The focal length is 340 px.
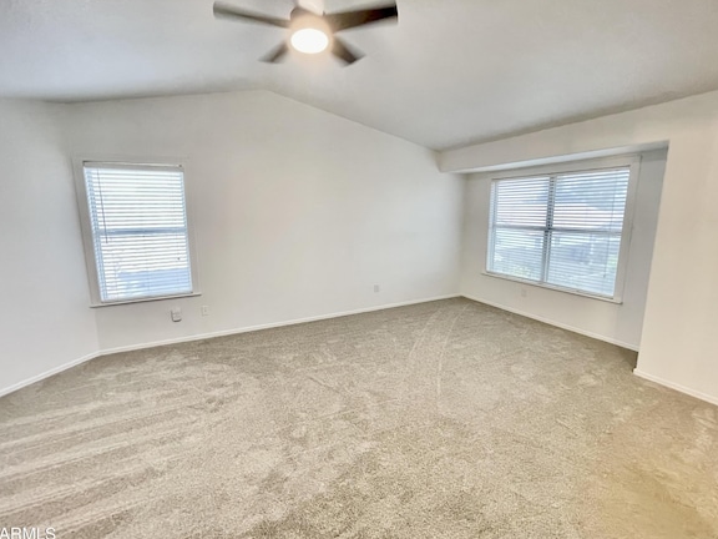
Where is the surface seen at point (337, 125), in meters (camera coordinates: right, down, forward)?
(-0.28, -1.86, 4.37)

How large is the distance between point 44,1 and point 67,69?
89cm

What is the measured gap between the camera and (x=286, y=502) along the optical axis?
180 centimetres

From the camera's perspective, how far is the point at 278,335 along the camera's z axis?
4075 millimetres

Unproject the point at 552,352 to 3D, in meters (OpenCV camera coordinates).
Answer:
(2.00, 0.85, 3.59)

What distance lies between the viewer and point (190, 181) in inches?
143

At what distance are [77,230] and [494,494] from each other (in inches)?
158

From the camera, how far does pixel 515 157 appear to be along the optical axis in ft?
13.6

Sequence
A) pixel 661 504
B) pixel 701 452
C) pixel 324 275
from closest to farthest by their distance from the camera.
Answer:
pixel 661 504
pixel 701 452
pixel 324 275

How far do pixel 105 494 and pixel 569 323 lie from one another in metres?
4.65

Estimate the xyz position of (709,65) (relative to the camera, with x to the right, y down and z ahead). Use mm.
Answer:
(2307, -1343, 2263)

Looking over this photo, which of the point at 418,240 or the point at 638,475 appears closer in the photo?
the point at 638,475

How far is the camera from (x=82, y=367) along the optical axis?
3.23m

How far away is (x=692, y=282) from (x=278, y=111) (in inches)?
168

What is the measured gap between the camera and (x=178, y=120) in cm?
351

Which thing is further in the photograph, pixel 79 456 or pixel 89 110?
pixel 89 110

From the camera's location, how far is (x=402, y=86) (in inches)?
130

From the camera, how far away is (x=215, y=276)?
3919mm

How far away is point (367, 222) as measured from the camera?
189 inches

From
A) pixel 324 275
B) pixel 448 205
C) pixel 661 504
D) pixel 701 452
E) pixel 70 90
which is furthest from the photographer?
pixel 448 205

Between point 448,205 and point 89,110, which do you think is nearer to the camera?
point 89,110

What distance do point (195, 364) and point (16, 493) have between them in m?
1.51

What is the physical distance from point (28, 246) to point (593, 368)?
16.9ft
